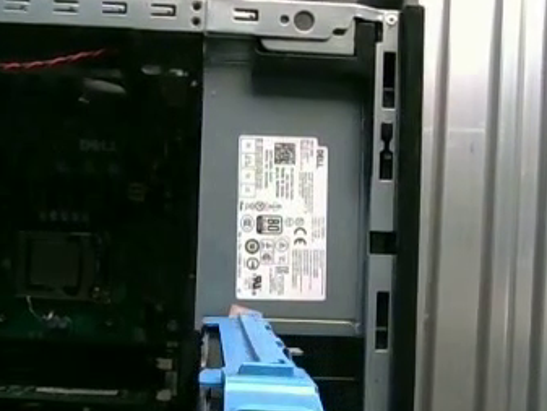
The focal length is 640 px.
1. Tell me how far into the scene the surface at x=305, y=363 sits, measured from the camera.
0.301 m
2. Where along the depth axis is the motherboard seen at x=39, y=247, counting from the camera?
0.422 m
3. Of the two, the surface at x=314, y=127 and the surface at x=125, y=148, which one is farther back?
the surface at x=125, y=148
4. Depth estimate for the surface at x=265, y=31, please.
0.297 m
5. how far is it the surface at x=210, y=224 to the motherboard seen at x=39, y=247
0.177 m
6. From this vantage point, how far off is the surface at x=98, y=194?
0.431 m
